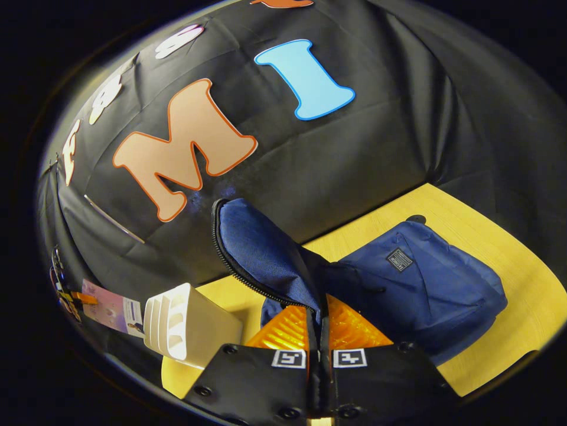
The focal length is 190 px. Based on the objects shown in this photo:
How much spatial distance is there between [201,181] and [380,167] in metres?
0.467

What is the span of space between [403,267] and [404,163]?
33.6 centimetres

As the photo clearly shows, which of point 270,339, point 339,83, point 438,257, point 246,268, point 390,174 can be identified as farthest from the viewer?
point 390,174

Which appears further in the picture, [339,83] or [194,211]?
[194,211]

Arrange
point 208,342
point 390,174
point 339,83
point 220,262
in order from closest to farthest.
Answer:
1. point 208,342
2. point 339,83
3. point 390,174
4. point 220,262

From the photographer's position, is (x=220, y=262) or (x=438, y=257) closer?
(x=438, y=257)

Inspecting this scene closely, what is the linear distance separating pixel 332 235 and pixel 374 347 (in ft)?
1.561

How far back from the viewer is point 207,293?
64.0 cm

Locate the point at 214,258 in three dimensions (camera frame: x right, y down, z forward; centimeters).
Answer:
(-24.1, 17.0, 59.6)

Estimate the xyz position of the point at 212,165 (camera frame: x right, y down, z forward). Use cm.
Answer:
(-17.9, -13.0, 43.0)

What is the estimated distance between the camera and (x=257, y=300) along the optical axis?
48.2cm

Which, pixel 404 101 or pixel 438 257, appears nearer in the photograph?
pixel 438 257

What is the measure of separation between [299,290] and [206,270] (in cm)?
61.8

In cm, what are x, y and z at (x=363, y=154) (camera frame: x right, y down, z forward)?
(19.3, -16.9, 42.0)

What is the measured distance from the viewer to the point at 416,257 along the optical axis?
26.2cm

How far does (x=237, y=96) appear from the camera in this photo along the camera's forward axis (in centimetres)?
34.9

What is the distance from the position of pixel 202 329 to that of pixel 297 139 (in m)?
0.518

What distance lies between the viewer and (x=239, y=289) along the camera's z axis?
1.868 feet

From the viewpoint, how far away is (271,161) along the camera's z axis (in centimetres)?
43.5

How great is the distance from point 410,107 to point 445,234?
1.236 feet

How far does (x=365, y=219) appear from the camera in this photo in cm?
49.9

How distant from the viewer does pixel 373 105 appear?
0.352 meters

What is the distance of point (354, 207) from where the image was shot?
49.8 cm
